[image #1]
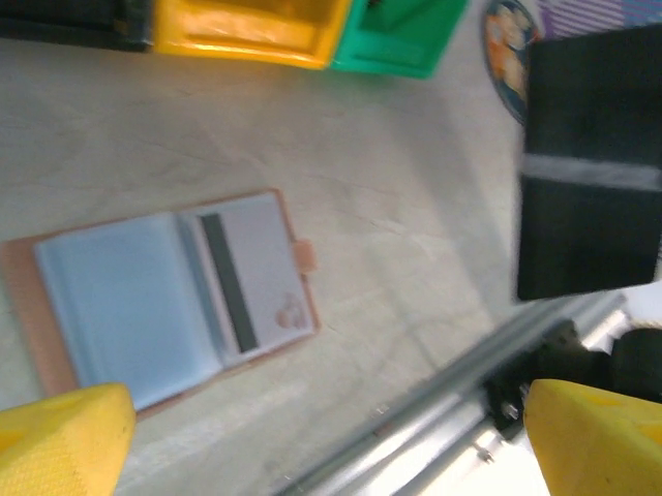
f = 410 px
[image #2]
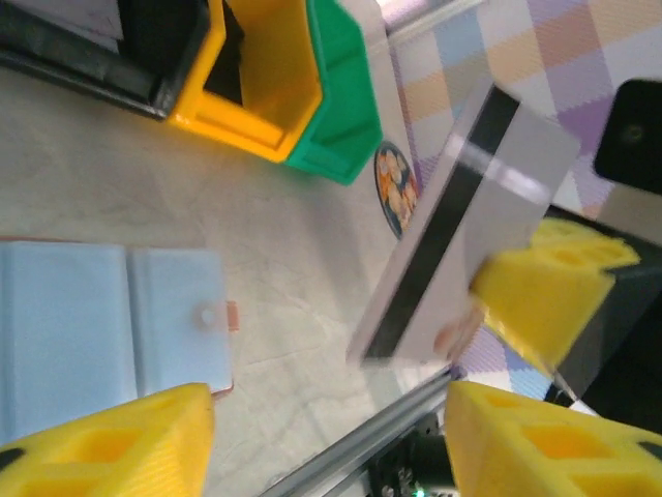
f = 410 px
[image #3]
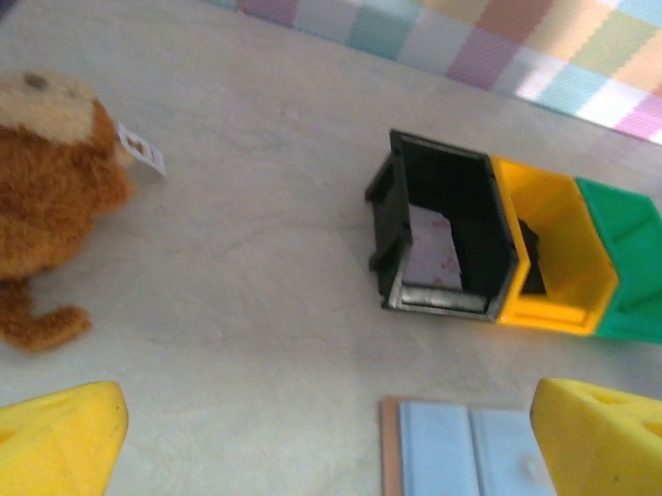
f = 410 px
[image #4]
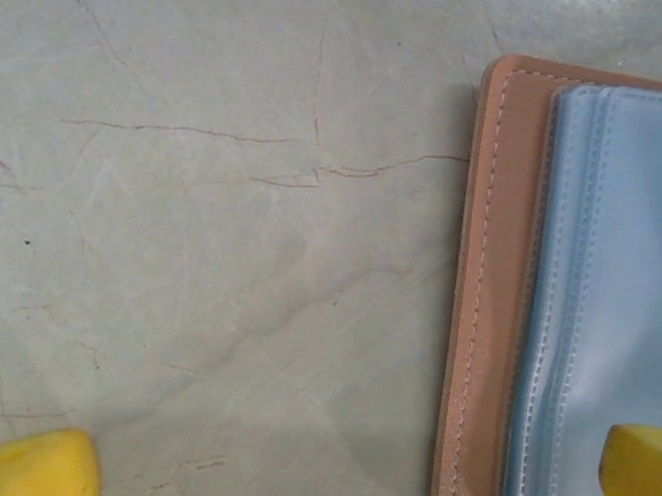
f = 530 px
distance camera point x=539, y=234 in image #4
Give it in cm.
10.0 centimetres.
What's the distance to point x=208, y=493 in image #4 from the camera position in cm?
9.9 centimetres.
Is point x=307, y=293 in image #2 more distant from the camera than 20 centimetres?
Yep.
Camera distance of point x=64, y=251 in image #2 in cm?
20.9 centimetres.
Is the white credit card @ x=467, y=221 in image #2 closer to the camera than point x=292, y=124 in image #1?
Yep.
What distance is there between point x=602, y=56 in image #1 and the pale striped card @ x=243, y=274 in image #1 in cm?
21.8 centimetres.
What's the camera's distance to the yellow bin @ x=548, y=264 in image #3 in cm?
47.7 centimetres.
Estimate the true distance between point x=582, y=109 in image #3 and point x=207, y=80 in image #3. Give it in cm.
64.9 centimetres.
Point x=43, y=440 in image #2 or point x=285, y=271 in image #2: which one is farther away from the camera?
Point x=285, y=271 in image #2.
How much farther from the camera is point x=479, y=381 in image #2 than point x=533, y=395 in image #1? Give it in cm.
67.1 centimetres.
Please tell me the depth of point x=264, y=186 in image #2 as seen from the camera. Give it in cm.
38.0 centimetres.
